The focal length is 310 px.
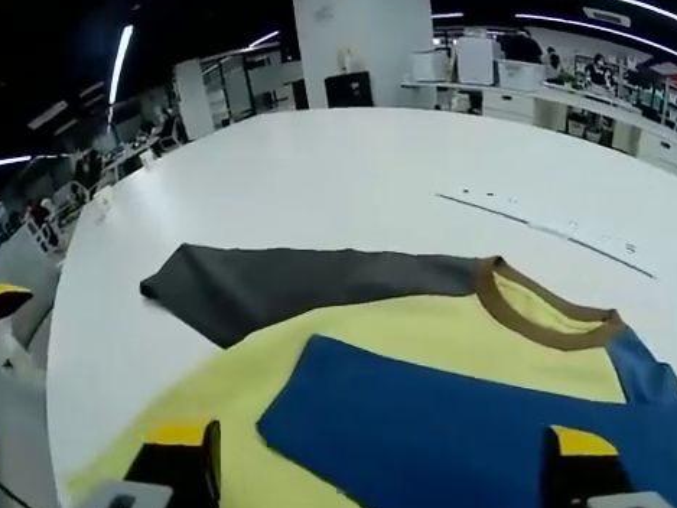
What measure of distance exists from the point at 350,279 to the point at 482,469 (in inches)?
7.33

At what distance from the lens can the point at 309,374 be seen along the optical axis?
19.4 centimetres

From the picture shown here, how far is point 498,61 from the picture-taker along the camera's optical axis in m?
1.611

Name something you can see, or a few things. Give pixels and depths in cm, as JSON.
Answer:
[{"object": "folded blue sleeve", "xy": [474, 436], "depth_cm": 13.6}, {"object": "grey sleeve", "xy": [286, 283], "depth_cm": 28.6}, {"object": "brown collar", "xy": [546, 321], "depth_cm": 19.0}]

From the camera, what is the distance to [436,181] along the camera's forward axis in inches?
16.92

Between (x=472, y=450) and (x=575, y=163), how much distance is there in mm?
588

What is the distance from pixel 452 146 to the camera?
0.566 meters

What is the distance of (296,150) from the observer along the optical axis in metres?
0.705

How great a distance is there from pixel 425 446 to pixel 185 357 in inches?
8.35

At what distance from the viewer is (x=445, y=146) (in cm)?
56.7

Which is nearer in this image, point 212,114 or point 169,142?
point 169,142

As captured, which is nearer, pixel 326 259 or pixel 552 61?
pixel 326 259

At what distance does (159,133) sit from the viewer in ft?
14.486

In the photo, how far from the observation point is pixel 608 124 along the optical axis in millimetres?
2761

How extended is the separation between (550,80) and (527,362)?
5394 millimetres

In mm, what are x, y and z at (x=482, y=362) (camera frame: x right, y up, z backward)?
(95, -71, -176)

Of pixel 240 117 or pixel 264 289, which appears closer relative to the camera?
pixel 264 289

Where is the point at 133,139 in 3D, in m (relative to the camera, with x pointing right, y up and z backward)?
(-3.887, 2.234, -4.490)
